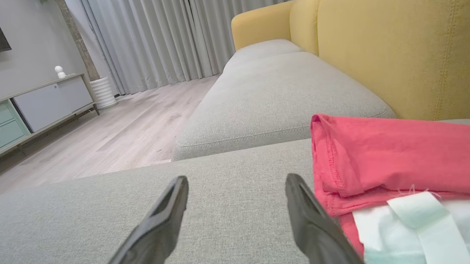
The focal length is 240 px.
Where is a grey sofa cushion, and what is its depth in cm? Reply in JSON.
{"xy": [260, 103], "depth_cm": 64.8}
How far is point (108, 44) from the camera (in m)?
3.49
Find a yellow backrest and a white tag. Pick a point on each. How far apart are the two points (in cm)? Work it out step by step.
Yellow backrest: at (434, 31), depth: about 42.8 cm
White tag: at (419, 209), depth: about 15.8 cm
Difference in the image plane: about 36.3 cm
Depth difference = 42.8 - 15.8 = 27.0 cm
Distance = sqrt(difference in the image plane^2 + depth difference^2) = sqrt(36.3^2 + 27.0^2) = 45.2 cm
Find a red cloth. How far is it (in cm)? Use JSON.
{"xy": [382, 157], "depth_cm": 20.4}
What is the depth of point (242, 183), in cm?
31.2
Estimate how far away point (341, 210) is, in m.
0.19
